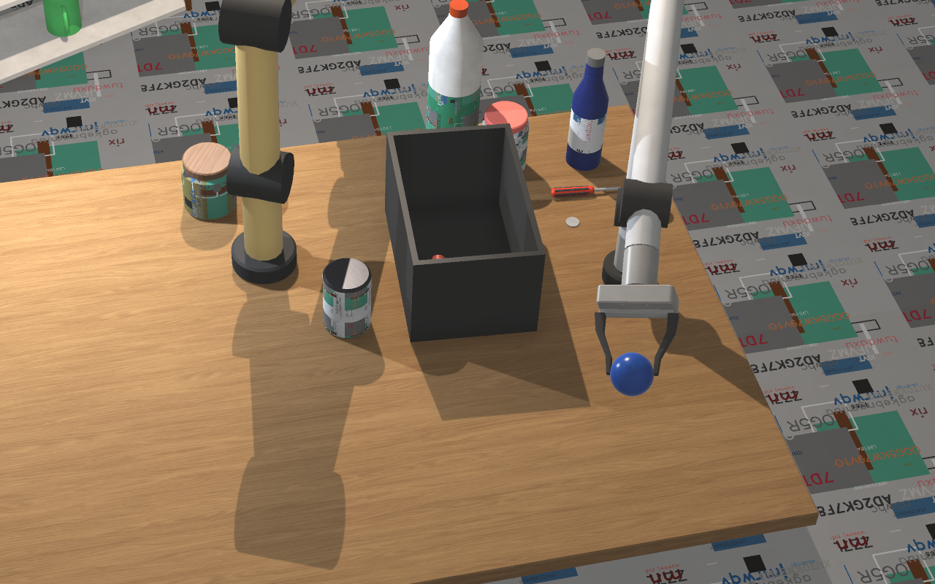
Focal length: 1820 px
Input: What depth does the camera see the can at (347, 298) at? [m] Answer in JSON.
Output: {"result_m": 2.8}
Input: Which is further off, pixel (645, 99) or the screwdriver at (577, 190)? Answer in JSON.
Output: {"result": "screwdriver at (577, 190)"}
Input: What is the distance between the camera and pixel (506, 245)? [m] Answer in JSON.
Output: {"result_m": 3.0}
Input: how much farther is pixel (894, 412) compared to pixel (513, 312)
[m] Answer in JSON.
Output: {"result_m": 1.0}
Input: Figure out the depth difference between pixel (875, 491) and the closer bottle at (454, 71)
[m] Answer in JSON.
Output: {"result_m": 0.7}
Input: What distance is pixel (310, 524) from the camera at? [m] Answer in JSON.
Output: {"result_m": 2.6}
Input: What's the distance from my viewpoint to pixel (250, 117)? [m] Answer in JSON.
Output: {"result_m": 2.7}
